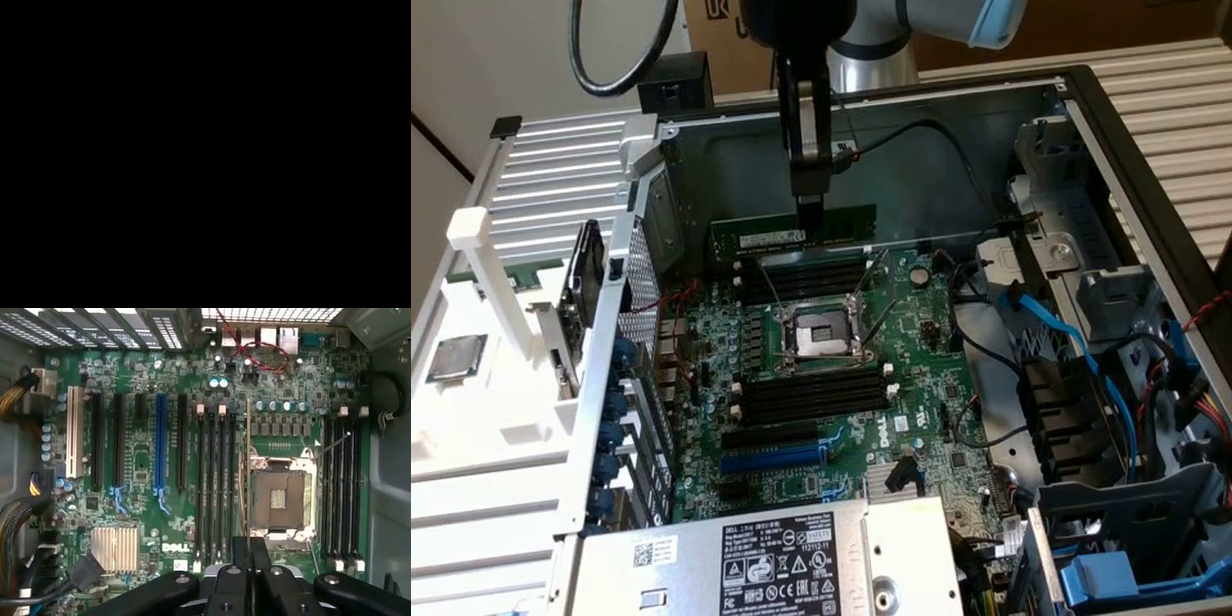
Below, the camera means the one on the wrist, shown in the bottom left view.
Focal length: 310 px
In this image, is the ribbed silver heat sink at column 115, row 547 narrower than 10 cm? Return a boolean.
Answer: true
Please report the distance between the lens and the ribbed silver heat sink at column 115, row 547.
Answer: 11.9 in
